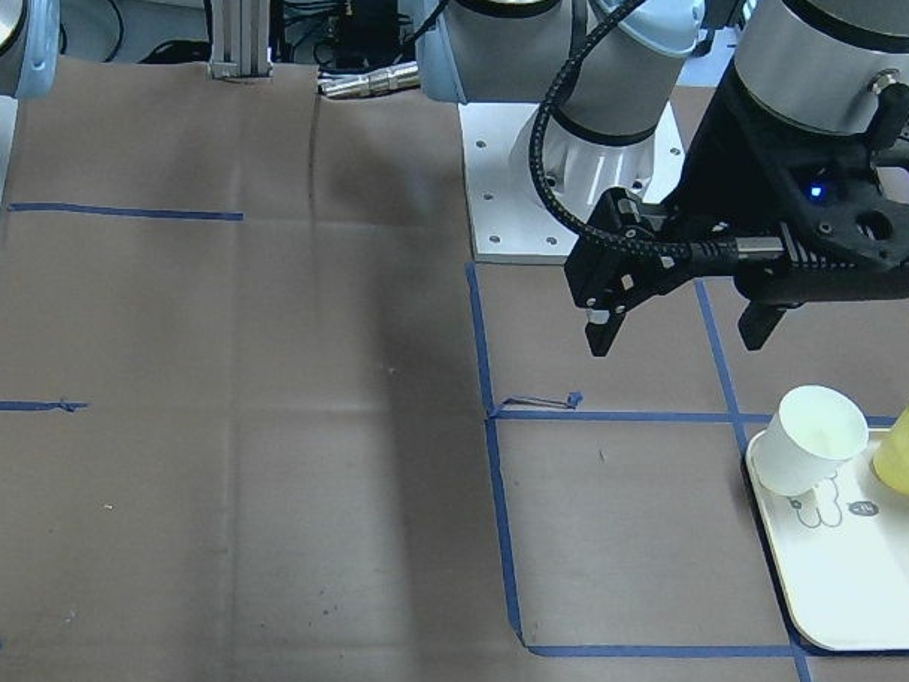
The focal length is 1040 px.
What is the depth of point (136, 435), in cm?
95.3
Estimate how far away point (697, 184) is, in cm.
48.6
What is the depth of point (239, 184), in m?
1.112
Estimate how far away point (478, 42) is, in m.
0.926
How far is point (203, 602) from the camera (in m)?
0.871
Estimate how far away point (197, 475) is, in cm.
93.6
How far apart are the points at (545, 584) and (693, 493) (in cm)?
17.5
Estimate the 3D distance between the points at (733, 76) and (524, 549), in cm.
51.5
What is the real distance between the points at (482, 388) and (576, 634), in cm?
25.8
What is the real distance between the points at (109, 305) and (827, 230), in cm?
74.1
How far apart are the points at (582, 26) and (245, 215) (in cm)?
37.4
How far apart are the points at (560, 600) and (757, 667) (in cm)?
16.9
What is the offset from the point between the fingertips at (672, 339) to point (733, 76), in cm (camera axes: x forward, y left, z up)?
-14.7, 2.4, 9.1
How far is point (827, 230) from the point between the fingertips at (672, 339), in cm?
18.2
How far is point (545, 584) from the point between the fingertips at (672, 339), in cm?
34.3
